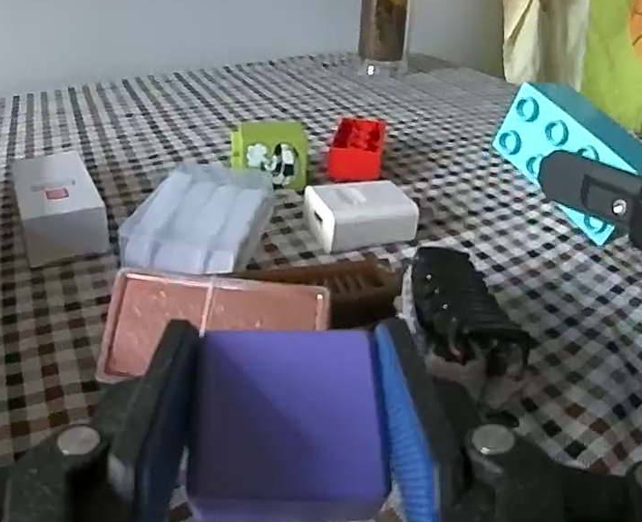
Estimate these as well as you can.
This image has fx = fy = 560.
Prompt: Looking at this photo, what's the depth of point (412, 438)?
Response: approximately 0.087 meters

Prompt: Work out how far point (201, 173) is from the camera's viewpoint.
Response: approximately 0.276 meters

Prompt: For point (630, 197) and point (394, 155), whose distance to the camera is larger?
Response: point (394, 155)

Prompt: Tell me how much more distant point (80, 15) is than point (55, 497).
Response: approximately 0.404 meters

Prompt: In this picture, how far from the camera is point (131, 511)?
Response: approximately 0.069 meters

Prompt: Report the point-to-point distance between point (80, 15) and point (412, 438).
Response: approximately 0.527 meters

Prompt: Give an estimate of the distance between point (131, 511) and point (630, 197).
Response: approximately 0.161 meters

